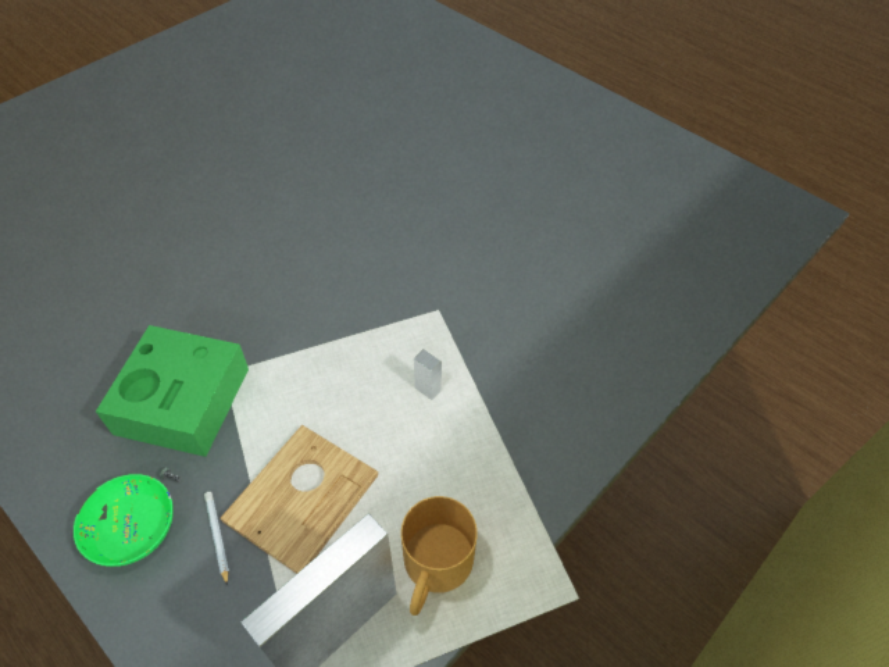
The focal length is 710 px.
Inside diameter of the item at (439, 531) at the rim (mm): 78
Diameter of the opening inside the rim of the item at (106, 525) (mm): 105
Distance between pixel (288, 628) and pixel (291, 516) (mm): 228
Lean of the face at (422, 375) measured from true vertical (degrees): 0
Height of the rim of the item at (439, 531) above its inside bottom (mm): 74
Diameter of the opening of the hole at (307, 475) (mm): 42
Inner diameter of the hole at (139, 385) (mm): 49
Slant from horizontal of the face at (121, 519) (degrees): 0
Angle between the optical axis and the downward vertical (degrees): 37
